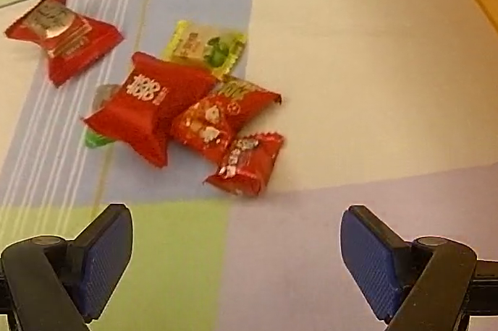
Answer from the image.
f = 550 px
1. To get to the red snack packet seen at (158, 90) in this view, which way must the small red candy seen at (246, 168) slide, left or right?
Left
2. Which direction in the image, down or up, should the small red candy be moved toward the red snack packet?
Up
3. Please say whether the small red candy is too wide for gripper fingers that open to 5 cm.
Nope
